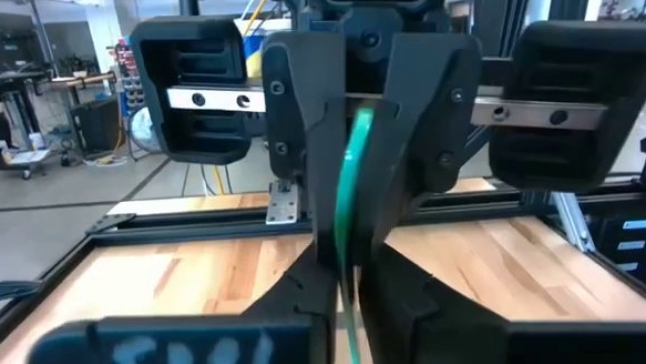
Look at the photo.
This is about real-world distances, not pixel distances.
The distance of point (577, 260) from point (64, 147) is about 4.43m.
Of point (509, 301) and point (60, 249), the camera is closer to point (509, 301).
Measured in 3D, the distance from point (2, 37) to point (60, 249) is 2.54m.
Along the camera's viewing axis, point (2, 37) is 3.30m out.
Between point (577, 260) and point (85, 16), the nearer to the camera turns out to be point (577, 260).
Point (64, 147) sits 3.66m from the camera.
